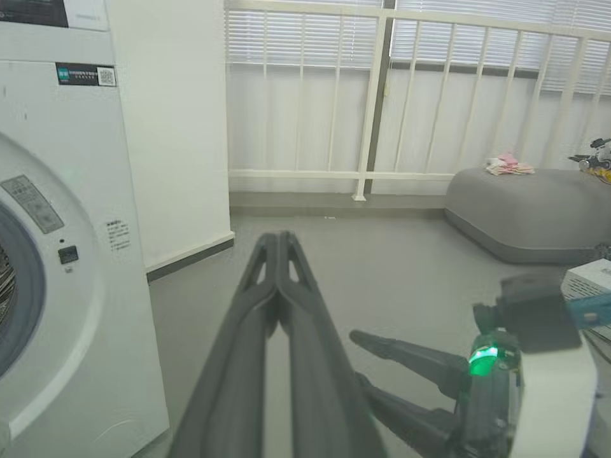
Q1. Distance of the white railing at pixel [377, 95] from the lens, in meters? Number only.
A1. 1.761

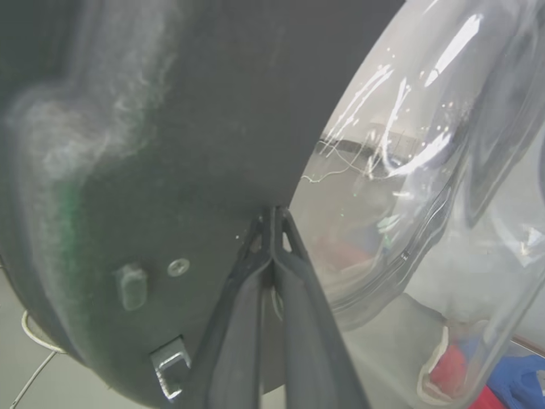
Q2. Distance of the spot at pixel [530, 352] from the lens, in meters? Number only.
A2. 0.426

